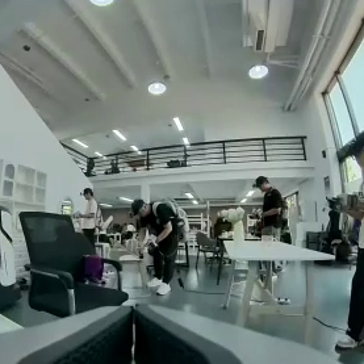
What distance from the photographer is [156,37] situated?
4.685 metres

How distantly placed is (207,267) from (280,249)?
9.228ft

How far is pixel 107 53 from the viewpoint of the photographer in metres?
5.116

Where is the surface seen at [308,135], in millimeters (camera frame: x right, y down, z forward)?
(3588, -1351, 5385)

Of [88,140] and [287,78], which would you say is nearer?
[287,78]

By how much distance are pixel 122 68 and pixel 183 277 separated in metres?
5.906

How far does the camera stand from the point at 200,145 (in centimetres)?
619.6

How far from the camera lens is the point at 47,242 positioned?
101.7 cm

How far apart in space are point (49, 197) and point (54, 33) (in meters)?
4.545

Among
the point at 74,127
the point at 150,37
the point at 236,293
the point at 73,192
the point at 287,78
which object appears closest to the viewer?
the point at 236,293

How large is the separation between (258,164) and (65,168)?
4.870 m

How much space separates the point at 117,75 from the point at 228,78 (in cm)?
347.5

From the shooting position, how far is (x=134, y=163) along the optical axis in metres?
6.754

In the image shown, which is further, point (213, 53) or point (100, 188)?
point (100, 188)

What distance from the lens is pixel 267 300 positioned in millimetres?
1115

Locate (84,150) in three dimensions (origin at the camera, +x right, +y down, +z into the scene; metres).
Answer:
(-4.198, -1.487, 8.028)

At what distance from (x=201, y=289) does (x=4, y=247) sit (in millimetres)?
2399

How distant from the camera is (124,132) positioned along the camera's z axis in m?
7.428

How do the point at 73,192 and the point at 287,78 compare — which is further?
the point at 287,78

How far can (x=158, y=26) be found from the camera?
447.9 centimetres

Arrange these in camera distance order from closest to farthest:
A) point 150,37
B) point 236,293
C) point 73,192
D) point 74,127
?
point 236,293, point 73,192, point 150,37, point 74,127

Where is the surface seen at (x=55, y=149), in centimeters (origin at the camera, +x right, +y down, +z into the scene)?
(-257.4, -75.9, 359.7)

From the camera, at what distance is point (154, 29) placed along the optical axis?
4.498 meters
